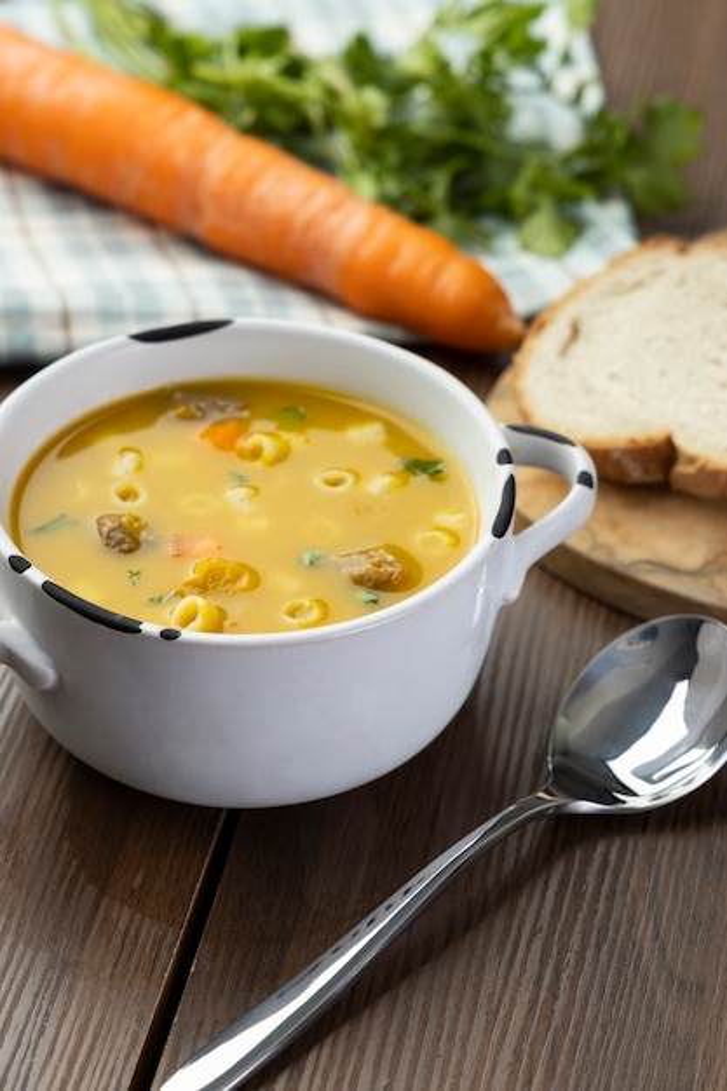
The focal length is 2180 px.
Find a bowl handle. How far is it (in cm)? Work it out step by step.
Pixel: (563, 511)
Edges: (516, 596), (558, 434)
Size in the image = √((558 - 516)² + (596 - 434)²) = 167 px
Actual size ≈ 3.7 cm
Depth = focal length × actual size / size in the image = 2180 × 3.7 / 167 = 48.3 cm
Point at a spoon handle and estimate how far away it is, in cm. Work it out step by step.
Pixel: (340, 964)
Edges: (163, 1090), (546, 790)
Size in the image = √((546 - 163)² + (1090 - 790)²) = 487 px
Actual size ≈ 9.4 cm
Depth = focal length × actual size / size in the image = 2180 × 9.4 / 487 = 42.1 cm
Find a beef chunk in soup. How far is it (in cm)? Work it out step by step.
Pixel: (373, 569)
Edges: (333, 558), (407, 577)
Size in the image = √((407 - 333)² + (577 - 558)²) = 76 px
Actual size ≈ 1.6 cm
Depth = focal length × actual size / size in the image = 2180 × 1.6 / 76 = 45.9 cm
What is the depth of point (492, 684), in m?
0.50
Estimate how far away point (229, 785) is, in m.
0.44
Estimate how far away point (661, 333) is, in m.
0.61
